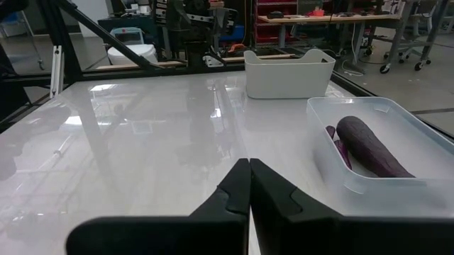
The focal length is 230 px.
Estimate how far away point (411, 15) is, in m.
3.35
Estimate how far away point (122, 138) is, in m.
0.39
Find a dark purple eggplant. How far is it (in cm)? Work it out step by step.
Pixel: (366, 148)
Edges: (361, 163), (381, 144)
Size in the image = √((381 - 361)² + (163 - 144)²) = 28 px
Physical size ≈ 3.5 cm
Distance from the camera = focal length · physical size / size in the image = 230 · 3.5 / 28 = 28.8 cm
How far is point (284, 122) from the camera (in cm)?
43.1
